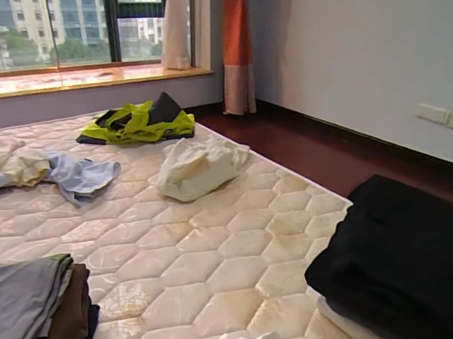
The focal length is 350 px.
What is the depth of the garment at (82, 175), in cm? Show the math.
Opposite edges: (47, 155), (121, 168)
Actual span: about 23.9 cm
Apparent span = sqrt((121 - 47)^2 + (168 - 155)^2) = 75 px
Depth = focal length * actual span / apparent span = 350 * 23.9 / 75 = 111.5 cm
